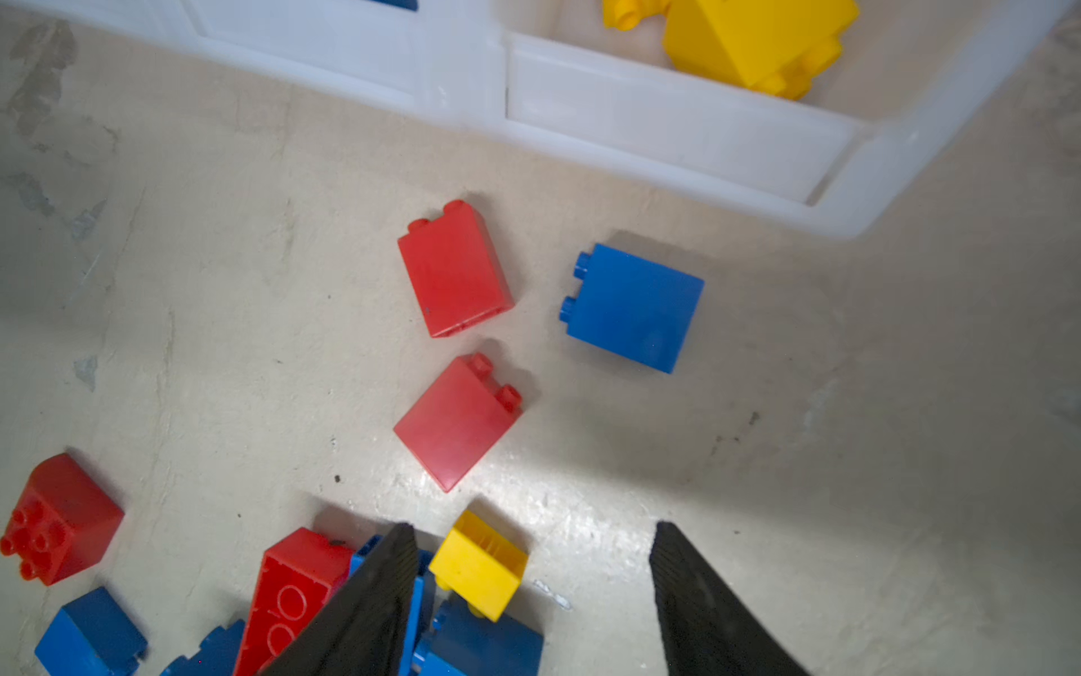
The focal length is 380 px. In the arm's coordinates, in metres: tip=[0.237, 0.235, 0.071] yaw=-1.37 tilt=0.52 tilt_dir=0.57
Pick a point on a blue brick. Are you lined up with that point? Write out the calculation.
Blue brick: at (632, 308)
Spot straight below the gripper: (560, 471)
Offset right in the picture ≈ 0.027 m
Offset up in the picture ≈ 0.059 m
Picture right, in the arm's axes = (cos(yaw), sin(yaw)) = (cos(-1.37), sin(-1.37)) = (0.199, -0.980)
Picture up, in the arm's axes = (-sin(yaw), cos(yaw)) = (0.980, 0.199)
Move = offset right × picture right + offset up × picture up = 0.027 × (0.199, -0.980) + 0.059 × (0.980, 0.199) = (0.063, -0.015) m
Target = tip + move = (0.237, 0.235) + (0.063, -0.015) = (0.300, 0.220) m
Distance to move = √(0.063² + (-0.015)²) = 0.065 m
Lined up (within 0.02 m)? 0.065 ≥ 0.02, so no
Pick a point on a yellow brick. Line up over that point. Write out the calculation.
Yellow brick: at (478, 566)
Spot straight below the gripper: (560, 471)
Offset right in the picture ≈ -0.029 m
Offset up in the picture ≈ -0.030 m
Picture right, in the arm's axes = (cos(yaw), sin(yaw)) = (cos(-1.37), sin(-1.37)) = (0.199, -0.980)
Picture up, in the arm's axes = (-sin(yaw), cos(yaw)) = (0.980, 0.199)
Move = offset right × picture right + offset up × picture up = -0.029 × (0.199, -0.980) + (-0.030) × (0.980, 0.199) = (-0.035, 0.022) m
Target = tip + move = (0.237, 0.235) + (-0.035, 0.022) = (0.202, 0.257) m
Distance to move = √((-0.035)² + 0.022²) = 0.041 m
Lined up before the move (within 0.02 m)? 0.041 ≥ 0.02, so no
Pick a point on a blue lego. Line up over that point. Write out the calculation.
Blue lego: at (467, 646)
Spot straight below the gripper: (560, 471)
Offset right in the picture ≈ -0.031 m
Offset up in the picture ≈ -0.054 m
Picture right, in the arm's axes = (cos(yaw), sin(yaw)) = (cos(-1.37), sin(-1.37)) = (0.199, -0.980)
Picture up, in the arm's axes = (-sin(yaw), cos(yaw)) = (0.980, 0.199)
Move = offset right × picture right + offset up × picture up = -0.031 × (0.199, -0.980) + (-0.054) × (0.980, 0.199) = (-0.059, 0.020) m
Target = tip + move = (0.237, 0.235) + (-0.059, 0.020) = (0.178, 0.255) m
Distance to move = √((-0.059)² + 0.020²) = 0.062 m
Lined up before the move (within 0.02 m)? 0.062 ≥ 0.02, so no
